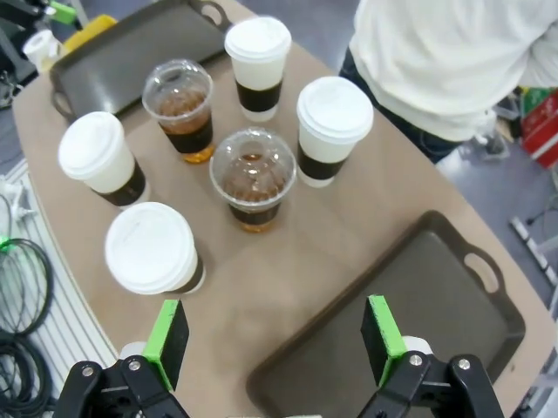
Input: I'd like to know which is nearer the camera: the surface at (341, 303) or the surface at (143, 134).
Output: the surface at (341, 303)
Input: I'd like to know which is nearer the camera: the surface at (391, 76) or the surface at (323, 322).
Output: the surface at (323, 322)
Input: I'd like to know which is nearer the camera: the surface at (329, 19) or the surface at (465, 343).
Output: the surface at (465, 343)
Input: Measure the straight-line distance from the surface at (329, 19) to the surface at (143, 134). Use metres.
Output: around 1.971 m
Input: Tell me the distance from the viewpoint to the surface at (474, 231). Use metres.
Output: around 0.476 m
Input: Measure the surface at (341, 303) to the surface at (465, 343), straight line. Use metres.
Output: around 0.225 m
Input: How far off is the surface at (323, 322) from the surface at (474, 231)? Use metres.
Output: around 0.311 m
